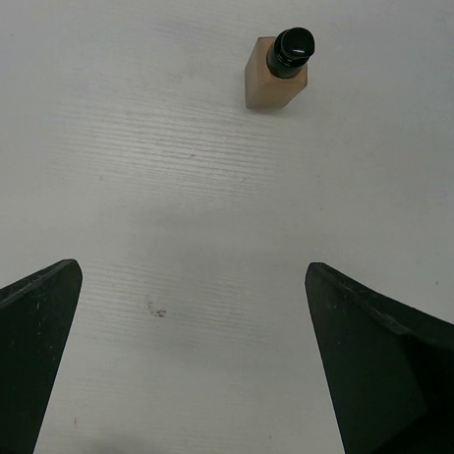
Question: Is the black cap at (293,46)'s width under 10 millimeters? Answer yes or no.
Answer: No.

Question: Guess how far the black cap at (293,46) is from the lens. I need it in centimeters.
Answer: 20.8 centimeters.

